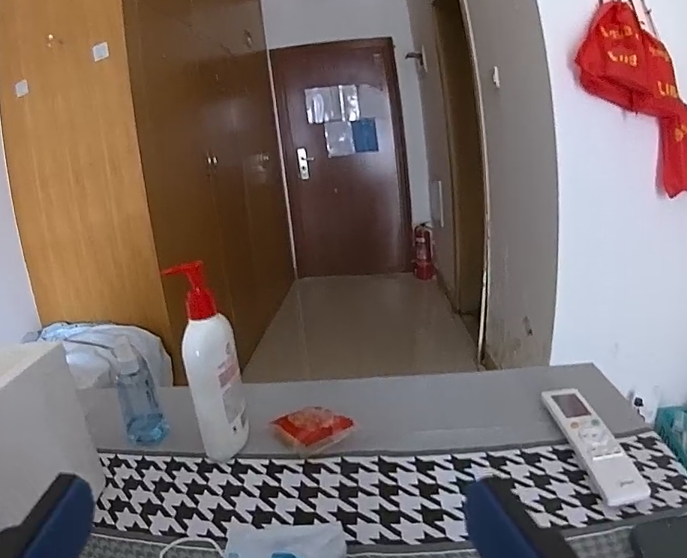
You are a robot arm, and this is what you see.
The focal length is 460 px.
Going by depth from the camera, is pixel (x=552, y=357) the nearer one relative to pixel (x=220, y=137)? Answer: Yep.
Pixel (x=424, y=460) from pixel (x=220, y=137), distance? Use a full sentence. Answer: The segment joining pixel (x=424, y=460) and pixel (x=220, y=137) has a length of 2.12 meters.
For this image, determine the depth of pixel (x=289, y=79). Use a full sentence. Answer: From the lens, pixel (x=289, y=79) is about 3.63 meters away.
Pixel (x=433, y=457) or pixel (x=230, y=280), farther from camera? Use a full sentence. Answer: Comparing pixel (x=433, y=457) with pixel (x=230, y=280), the object at greater depth is pixel (x=230, y=280).
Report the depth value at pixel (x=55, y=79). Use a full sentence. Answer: The camera sees pixel (x=55, y=79) at a depth of 1.28 meters.
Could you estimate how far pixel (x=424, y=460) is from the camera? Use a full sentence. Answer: Measured from the camera, pixel (x=424, y=460) is 0.41 meters away.
